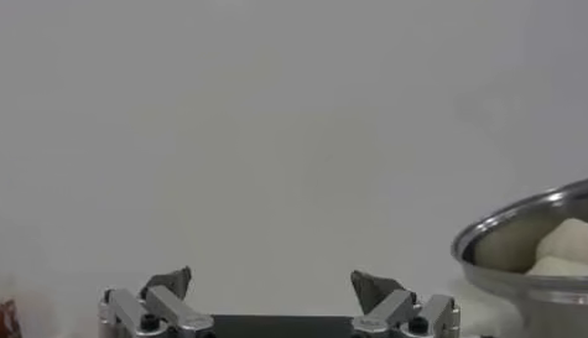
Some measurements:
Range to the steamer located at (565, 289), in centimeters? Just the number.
26.6
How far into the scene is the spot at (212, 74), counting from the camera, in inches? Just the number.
26.8
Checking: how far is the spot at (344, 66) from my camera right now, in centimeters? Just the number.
68.3
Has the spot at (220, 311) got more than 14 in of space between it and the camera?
Yes.
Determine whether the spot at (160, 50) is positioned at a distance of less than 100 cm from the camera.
Yes.
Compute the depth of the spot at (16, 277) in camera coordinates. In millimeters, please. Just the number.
686
